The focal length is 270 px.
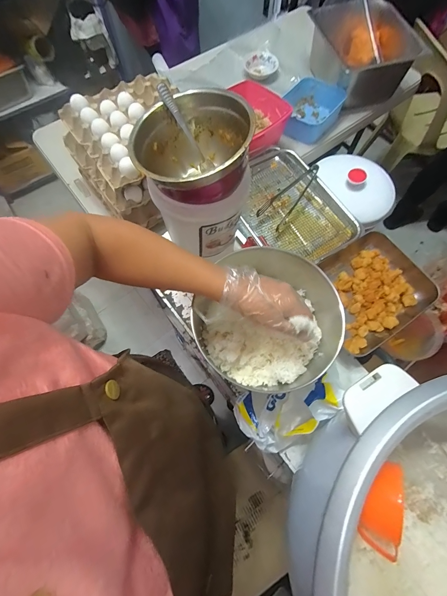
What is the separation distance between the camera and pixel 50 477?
0.154 metres

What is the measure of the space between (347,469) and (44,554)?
240 mm

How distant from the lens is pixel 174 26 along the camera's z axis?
1.168m

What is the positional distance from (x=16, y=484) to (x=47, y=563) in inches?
1.72

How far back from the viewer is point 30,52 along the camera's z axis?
1.182 meters

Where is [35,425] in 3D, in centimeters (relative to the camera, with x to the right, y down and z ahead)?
(-11.0, 7.5, 16.1)

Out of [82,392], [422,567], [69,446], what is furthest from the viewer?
[422,567]

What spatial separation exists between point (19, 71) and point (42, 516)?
1747 millimetres

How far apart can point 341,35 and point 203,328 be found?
3.398 feet

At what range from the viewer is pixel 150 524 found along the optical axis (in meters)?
0.212

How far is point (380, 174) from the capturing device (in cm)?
80.1

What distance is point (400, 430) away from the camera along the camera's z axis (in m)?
0.264

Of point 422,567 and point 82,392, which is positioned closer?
point 82,392

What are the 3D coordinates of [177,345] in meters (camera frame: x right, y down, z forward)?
(-0.225, 0.233, 1.334)

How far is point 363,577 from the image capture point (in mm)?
328

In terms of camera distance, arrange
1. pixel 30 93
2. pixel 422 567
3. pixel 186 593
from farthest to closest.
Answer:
pixel 30 93
pixel 422 567
pixel 186 593

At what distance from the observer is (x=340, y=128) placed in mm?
834

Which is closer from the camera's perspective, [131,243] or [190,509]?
[190,509]

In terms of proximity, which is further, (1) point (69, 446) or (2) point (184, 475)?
(2) point (184, 475)

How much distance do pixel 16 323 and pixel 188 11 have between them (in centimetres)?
153.0

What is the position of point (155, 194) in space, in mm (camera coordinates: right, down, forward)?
(-98, -148, 392)

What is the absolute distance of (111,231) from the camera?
32.4 centimetres

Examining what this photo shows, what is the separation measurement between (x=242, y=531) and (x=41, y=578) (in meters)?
0.829
